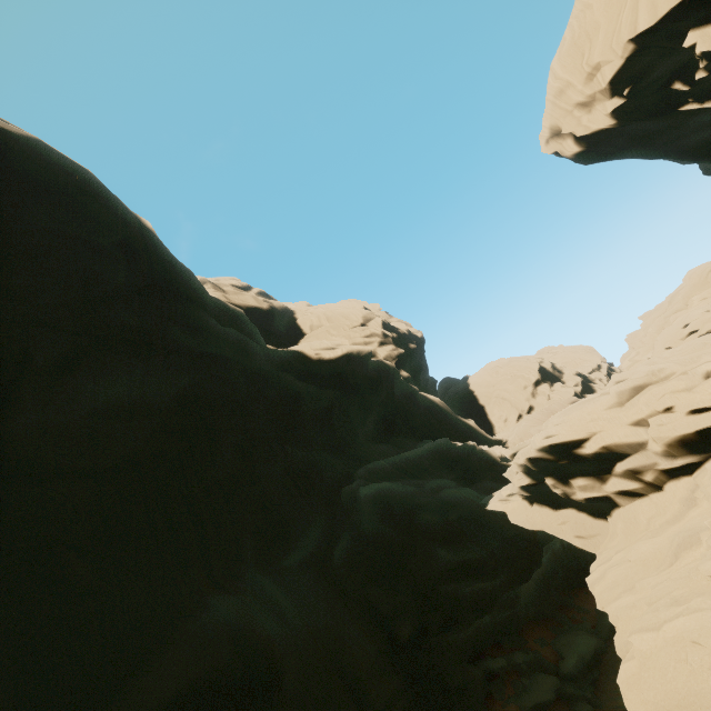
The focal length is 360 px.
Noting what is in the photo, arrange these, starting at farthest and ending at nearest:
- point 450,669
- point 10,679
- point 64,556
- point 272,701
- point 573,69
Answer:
point 573,69 > point 450,669 > point 64,556 > point 272,701 > point 10,679

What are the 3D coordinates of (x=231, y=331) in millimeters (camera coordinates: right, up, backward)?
(-7878, 1519, -22609)

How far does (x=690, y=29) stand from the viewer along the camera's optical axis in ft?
46.0

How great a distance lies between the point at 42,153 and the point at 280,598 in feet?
79.6

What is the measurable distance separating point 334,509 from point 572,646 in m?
13.8

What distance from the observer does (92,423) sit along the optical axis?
15008 mm

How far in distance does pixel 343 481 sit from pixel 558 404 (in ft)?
99.4

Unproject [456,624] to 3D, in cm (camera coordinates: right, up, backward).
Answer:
(449, -1203, -1588)

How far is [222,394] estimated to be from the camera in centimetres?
2094

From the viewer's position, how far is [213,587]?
13336 mm

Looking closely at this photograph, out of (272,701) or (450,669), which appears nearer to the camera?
(272,701)

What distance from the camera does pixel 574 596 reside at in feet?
77.3

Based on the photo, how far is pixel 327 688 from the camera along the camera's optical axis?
11875mm

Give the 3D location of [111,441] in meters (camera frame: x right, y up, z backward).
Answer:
(-10.66, -3.77, -15.55)

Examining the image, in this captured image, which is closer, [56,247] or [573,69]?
[56,247]

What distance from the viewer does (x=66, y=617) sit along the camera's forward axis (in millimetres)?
9852

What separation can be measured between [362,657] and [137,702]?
8250mm

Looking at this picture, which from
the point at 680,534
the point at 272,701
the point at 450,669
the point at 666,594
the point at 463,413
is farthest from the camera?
the point at 463,413

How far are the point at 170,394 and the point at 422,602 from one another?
51.5 ft

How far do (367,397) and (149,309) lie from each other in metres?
21.0

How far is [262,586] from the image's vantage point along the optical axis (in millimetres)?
14141

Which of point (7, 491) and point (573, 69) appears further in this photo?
point (573, 69)

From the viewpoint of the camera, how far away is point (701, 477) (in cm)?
743
